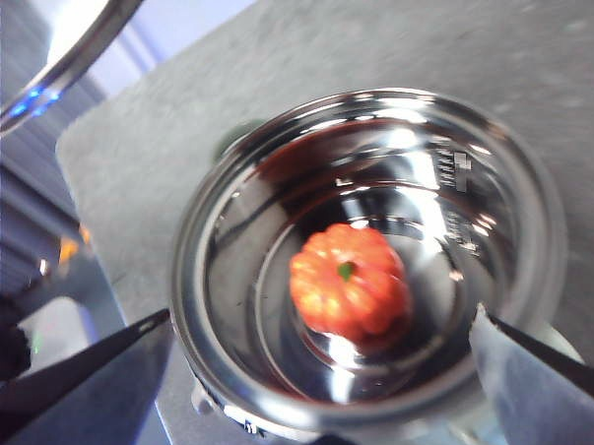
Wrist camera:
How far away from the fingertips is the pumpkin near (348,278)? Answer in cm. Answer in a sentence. The pumpkin near (348,278) is located 15.0 cm from the end effector's fingertips.
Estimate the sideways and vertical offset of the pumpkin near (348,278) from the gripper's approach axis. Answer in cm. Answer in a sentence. Aligning the claw with the pumpkin near (348,278) in the gripper frame takes 1.6 cm to the right and 5.5 cm down.
